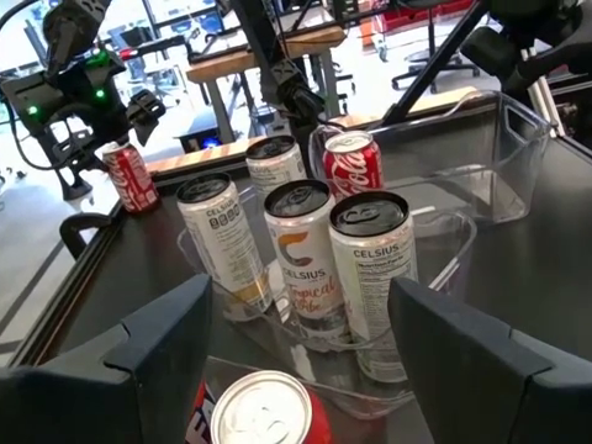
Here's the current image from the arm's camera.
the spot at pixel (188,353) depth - 0.08 m
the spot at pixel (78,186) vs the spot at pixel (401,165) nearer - the spot at pixel (401,165)
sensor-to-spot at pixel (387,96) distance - 3.20 m
